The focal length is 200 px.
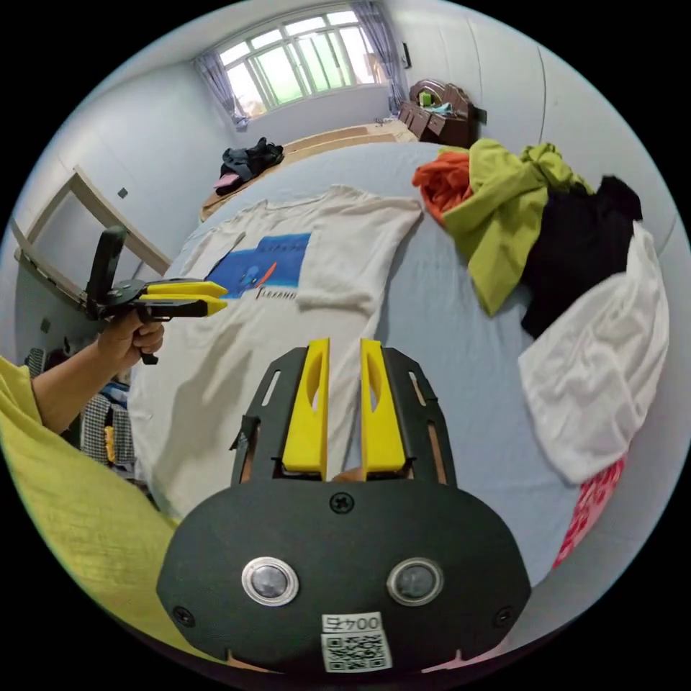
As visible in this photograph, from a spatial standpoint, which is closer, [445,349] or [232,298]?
[445,349]

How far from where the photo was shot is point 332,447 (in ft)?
0.720

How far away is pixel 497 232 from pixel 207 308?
39.8 cm

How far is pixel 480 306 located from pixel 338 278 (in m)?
0.210

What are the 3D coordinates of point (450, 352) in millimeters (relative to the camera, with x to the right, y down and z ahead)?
(127, 3, 230)

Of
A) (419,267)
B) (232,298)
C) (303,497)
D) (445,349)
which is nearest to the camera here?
(303,497)

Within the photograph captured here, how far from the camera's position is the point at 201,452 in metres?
0.252

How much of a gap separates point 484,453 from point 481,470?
20 millimetres

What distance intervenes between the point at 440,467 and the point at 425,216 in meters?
0.417

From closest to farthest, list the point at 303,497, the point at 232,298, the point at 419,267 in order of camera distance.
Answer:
the point at 303,497 → the point at 419,267 → the point at 232,298

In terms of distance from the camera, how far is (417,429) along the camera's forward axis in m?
0.070

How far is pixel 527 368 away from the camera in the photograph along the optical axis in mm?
186

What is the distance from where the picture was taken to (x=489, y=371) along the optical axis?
210mm

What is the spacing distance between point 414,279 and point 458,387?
0.165m

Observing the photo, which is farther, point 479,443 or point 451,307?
point 451,307

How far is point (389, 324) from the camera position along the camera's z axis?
261mm

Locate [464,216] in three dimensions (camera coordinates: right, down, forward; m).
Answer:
(0.167, -0.190, 0.221)

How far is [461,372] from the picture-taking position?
0.718 ft

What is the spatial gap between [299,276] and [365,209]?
8.10 inches

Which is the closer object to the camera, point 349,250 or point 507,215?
point 507,215

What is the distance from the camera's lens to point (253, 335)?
0.995 ft

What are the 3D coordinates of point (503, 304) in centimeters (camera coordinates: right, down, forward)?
(22.2, -6.4, 23.1)

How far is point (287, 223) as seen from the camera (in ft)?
1.323
